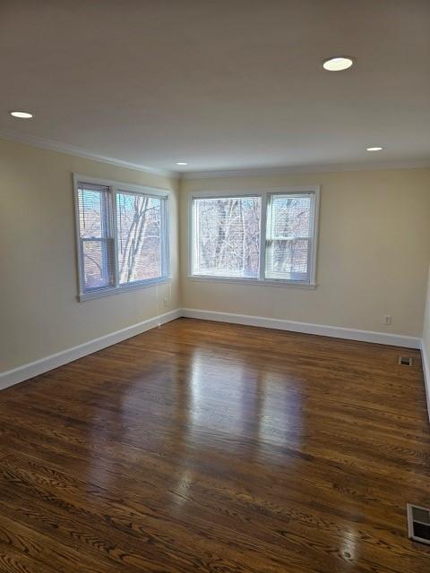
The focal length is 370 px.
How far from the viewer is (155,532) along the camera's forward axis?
1.89 m

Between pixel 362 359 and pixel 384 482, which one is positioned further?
pixel 362 359

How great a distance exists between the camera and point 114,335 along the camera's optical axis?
4.93 metres

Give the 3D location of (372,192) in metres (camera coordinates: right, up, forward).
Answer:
(2.08, 1.25, 4.85)

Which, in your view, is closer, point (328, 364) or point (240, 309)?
point (328, 364)

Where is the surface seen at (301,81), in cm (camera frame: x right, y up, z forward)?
(50, 117, 210)

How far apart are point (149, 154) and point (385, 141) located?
8.36 feet

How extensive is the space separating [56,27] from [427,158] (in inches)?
170

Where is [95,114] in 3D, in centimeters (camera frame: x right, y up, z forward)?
(-90, 130, 277)

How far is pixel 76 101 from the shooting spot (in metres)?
2.49

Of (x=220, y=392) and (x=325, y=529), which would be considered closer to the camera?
(x=325, y=529)

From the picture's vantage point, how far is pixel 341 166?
194 inches

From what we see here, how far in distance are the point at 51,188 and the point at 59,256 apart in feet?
2.37

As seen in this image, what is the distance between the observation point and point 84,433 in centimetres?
279

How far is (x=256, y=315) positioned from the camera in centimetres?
586

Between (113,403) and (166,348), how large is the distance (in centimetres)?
155

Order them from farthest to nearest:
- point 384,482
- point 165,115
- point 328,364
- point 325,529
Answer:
point 328,364 → point 165,115 → point 384,482 → point 325,529

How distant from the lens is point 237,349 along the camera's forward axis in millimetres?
4785

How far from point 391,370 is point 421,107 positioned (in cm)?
274

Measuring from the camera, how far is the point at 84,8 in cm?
141

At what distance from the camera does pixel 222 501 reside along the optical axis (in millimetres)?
2109

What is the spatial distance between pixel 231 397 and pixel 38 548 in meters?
1.92

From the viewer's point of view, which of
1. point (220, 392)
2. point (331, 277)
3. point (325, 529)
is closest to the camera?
point (325, 529)
